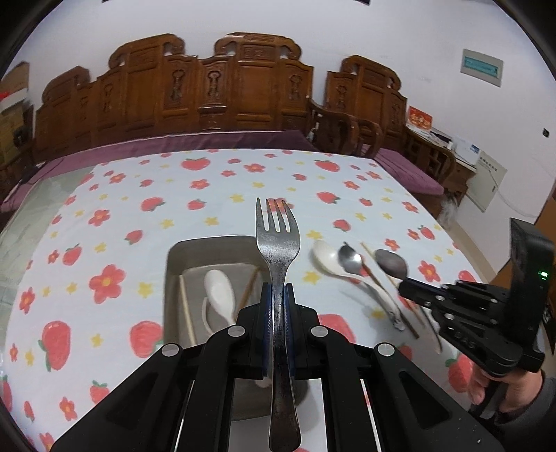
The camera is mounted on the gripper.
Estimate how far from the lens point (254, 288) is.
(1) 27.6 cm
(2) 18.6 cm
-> 1
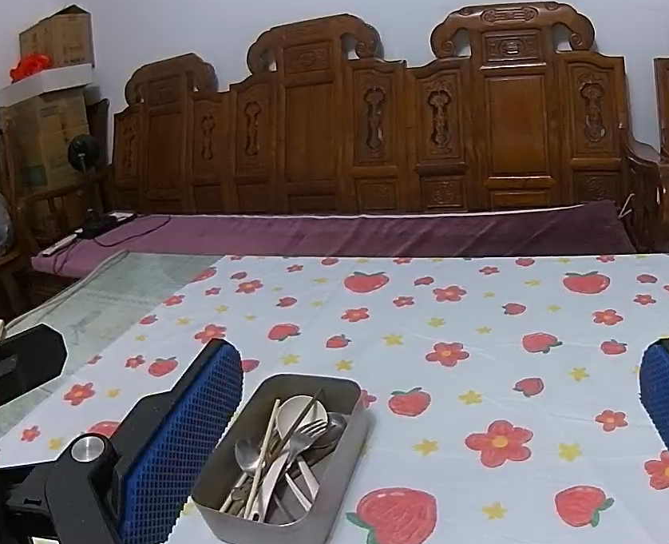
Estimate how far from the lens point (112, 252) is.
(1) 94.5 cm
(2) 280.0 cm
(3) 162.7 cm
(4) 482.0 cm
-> 3
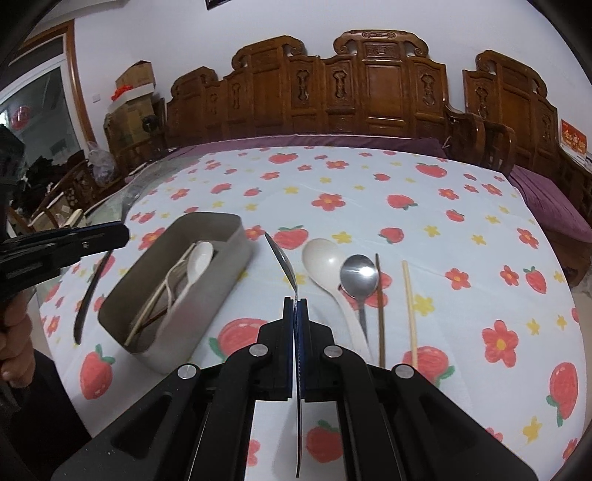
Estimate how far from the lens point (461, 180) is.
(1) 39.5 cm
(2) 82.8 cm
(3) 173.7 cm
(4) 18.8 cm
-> 1
